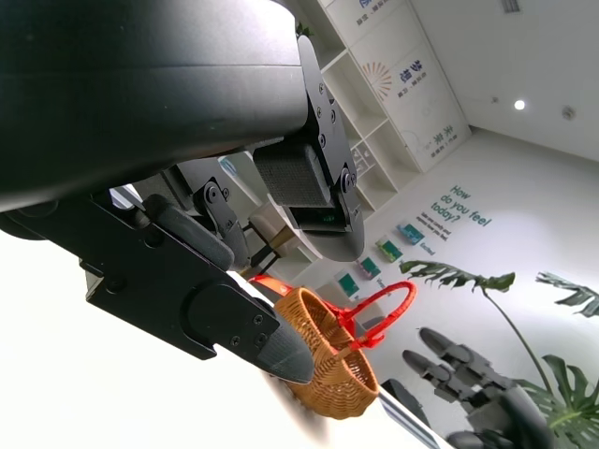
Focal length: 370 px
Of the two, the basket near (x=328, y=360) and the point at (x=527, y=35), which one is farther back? The point at (x=527, y=35).
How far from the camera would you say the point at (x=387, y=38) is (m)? 3.47 meters.
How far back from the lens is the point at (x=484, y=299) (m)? 2.84 meters.
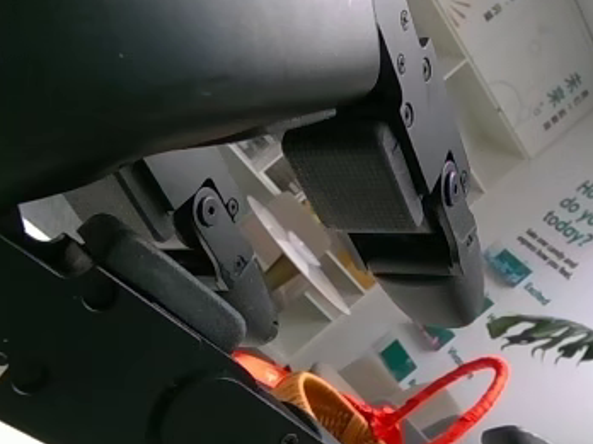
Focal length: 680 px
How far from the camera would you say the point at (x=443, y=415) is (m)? 2.99 meters.
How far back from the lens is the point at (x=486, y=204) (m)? 4.09 meters.
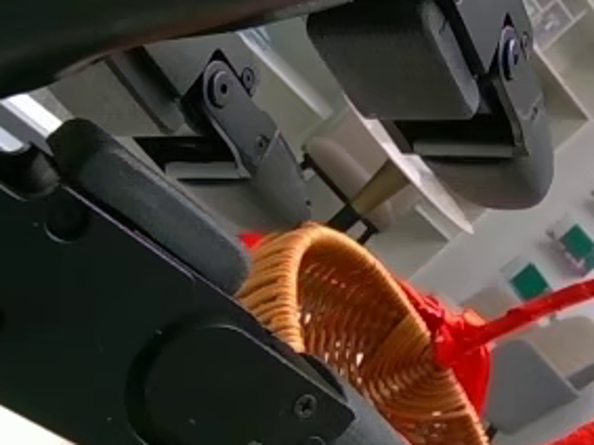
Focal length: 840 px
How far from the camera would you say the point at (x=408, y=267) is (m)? 4.15 meters.
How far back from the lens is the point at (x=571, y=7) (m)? 3.90 meters.
